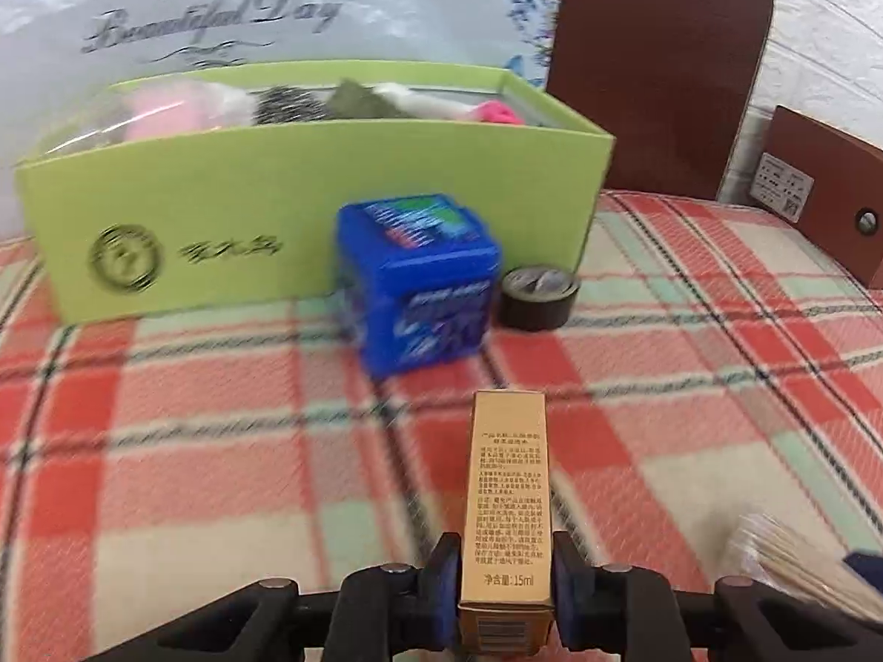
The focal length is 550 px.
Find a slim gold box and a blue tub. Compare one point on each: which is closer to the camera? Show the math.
Slim gold box: pixel (508, 502), depth ~ 14.1 cm
Blue tub: pixel (418, 280), depth ~ 19.6 cm
Comparison: 14.1 < 19.6
Answer: slim gold box
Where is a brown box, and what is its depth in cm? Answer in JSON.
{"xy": [878, 221], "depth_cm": 37.6}
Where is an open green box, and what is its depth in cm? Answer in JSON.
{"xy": [322, 206], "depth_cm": 21.8}
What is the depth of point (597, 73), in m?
0.366
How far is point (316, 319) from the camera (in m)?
0.242
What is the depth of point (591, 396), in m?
0.242
